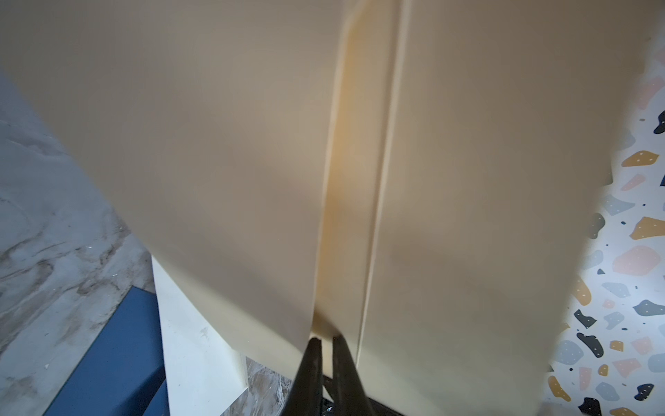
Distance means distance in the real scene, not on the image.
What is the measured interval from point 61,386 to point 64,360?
0.021 m

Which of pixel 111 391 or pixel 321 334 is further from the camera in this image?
pixel 111 391

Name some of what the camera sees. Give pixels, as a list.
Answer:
- letter paper (347, 215)

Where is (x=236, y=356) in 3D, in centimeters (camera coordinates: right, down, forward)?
(-13.3, 18.8, 33.6)

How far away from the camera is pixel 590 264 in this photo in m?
0.473

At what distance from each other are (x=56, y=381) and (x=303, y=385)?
0.281 metres

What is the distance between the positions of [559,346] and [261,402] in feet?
2.141

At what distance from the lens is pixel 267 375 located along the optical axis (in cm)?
38.1

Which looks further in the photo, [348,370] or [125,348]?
[125,348]

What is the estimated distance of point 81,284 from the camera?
0.216 m

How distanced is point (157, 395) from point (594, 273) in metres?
0.761

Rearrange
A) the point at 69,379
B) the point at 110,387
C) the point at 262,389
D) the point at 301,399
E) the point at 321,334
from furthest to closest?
1. the point at 262,389
2. the point at 110,387
3. the point at 69,379
4. the point at 321,334
5. the point at 301,399

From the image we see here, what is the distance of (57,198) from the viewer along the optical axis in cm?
20.6

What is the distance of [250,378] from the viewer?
357mm

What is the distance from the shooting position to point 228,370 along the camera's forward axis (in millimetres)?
325

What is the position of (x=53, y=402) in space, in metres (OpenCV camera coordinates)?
(-0.238, 0.150, 0.201)

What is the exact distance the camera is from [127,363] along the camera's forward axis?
241 mm

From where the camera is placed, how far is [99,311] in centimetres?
22.6
